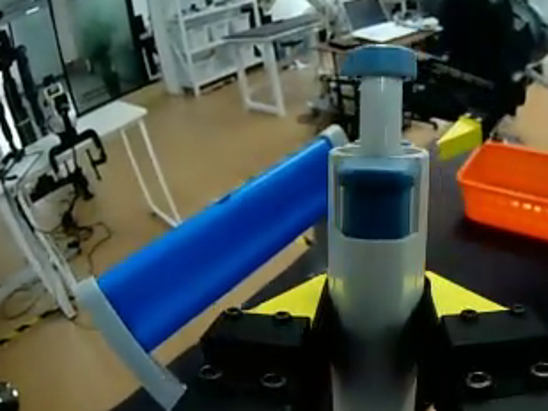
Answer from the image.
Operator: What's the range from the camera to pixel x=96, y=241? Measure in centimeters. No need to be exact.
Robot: 226 cm
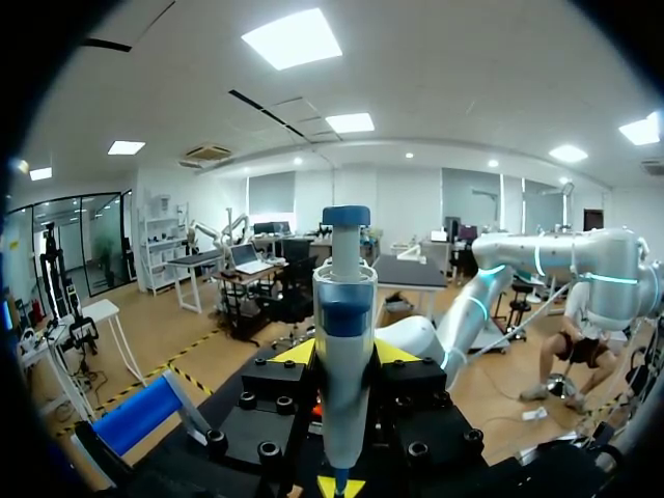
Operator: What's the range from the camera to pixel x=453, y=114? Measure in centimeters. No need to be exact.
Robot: 205 cm
